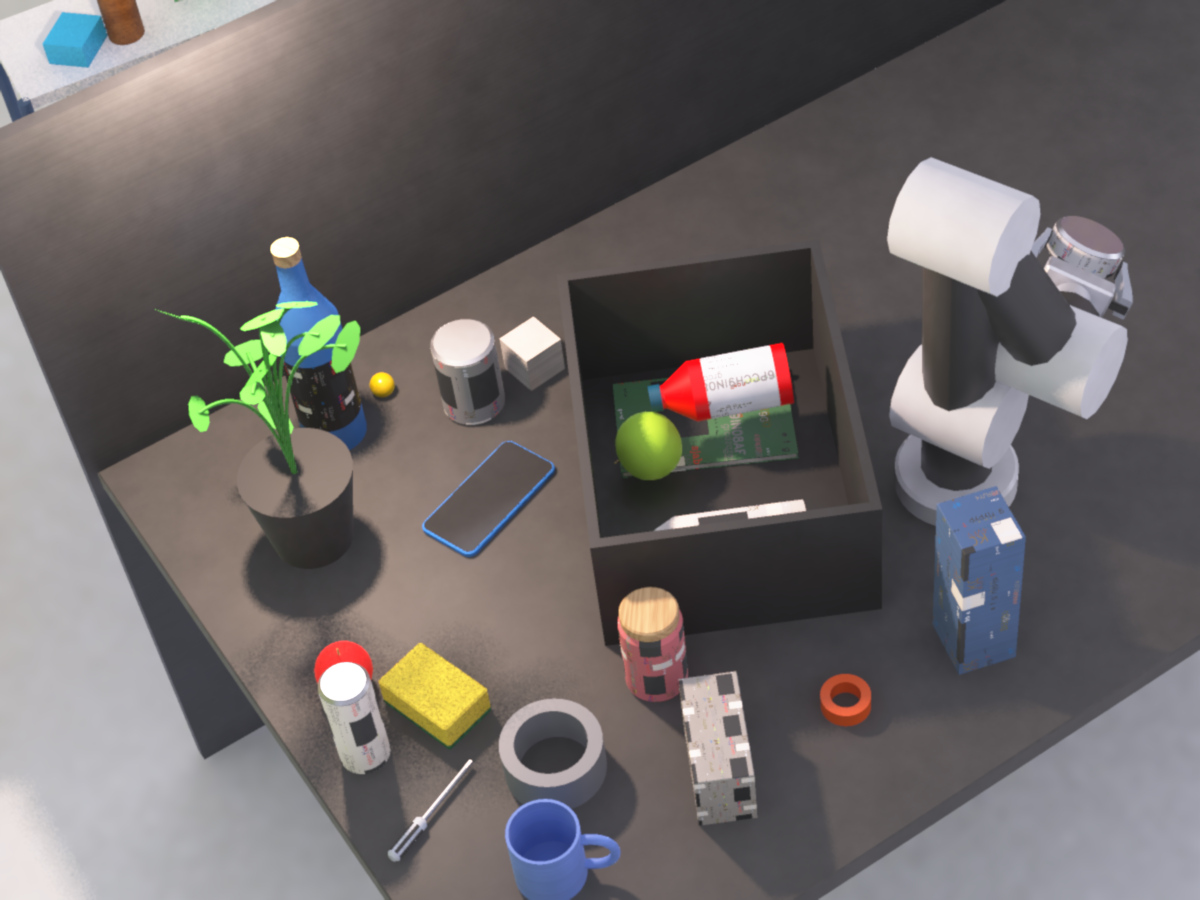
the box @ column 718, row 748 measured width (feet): 0.2
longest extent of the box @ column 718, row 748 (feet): 0.5
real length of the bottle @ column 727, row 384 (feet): 0.5
